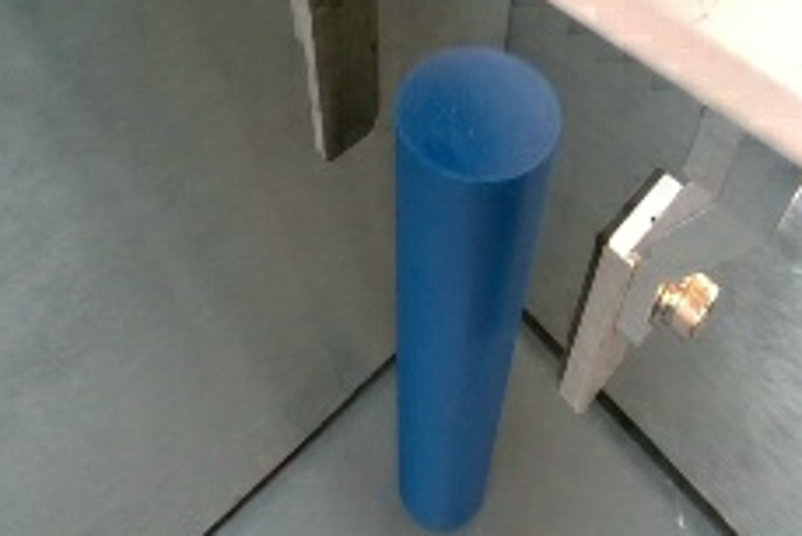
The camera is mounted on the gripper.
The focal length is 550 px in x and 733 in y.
**Looking at the slim blue cylinder peg, how wide is it? (in centimeters) Number only.**
3.6

**What depth would a depth sensor at the camera report for the slim blue cylinder peg? (in centimeters) Number only.**
12.9

